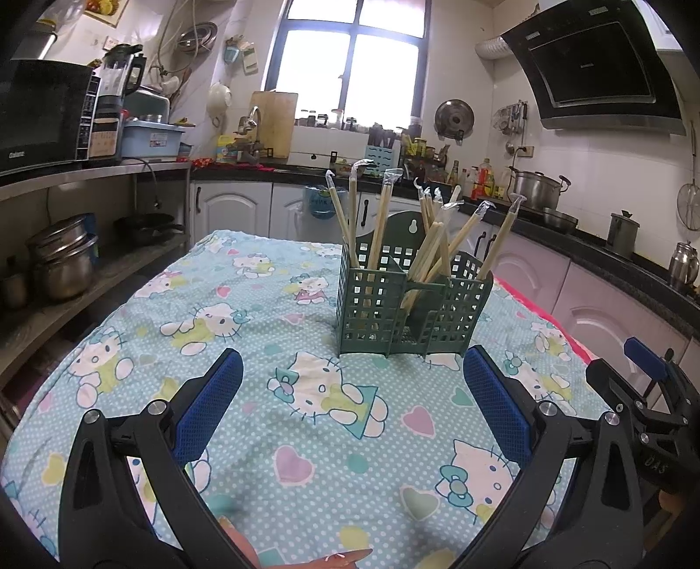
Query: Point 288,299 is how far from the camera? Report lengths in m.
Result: 0.406 m
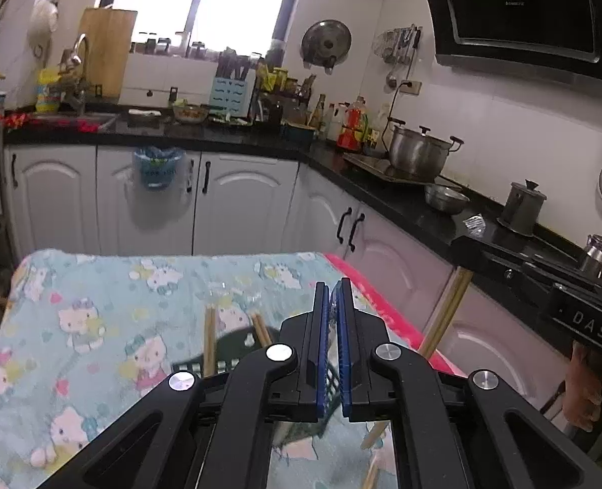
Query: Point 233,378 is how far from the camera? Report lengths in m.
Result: 0.070 m
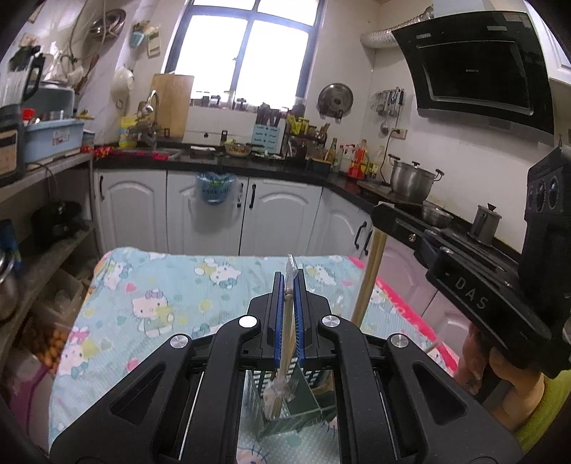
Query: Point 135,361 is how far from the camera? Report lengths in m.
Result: 0.241 m
